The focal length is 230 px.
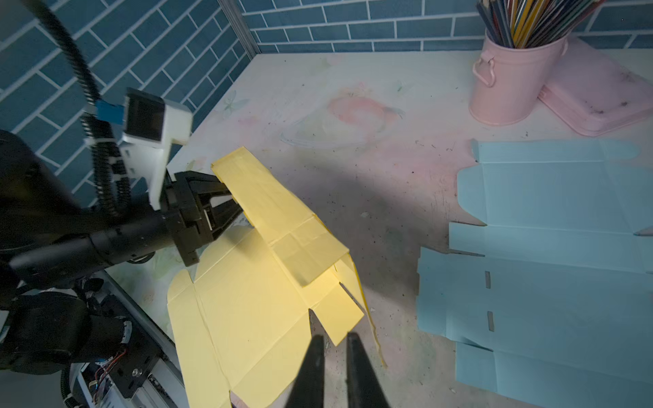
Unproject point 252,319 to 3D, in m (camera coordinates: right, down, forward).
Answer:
(-0.089, 0.110, 0.257)

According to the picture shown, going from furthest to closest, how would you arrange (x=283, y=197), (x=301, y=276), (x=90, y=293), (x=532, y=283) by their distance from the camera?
(x=90, y=293), (x=532, y=283), (x=283, y=197), (x=301, y=276)

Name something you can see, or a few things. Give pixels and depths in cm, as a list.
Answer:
- flat light-blue box sheet [551,247]: 28.0 cm

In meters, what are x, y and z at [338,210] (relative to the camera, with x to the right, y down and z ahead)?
(0.011, -0.004, 0.398)

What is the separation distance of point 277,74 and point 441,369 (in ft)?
2.41

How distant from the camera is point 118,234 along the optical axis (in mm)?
210

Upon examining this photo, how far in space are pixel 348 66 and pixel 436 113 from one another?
27.7 cm

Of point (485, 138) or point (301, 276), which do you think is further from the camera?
point (485, 138)

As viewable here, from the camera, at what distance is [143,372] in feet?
1.16

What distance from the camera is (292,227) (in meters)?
0.17

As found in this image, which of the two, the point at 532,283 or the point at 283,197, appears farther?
the point at 532,283

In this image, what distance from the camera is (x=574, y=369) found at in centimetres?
23.0

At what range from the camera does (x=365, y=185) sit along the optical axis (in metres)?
0.41

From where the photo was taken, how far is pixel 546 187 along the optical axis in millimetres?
312

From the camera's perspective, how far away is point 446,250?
31.8cm

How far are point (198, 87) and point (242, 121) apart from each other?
0.731 feet

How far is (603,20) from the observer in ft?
1.24

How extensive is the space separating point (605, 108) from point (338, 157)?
0.38 meters
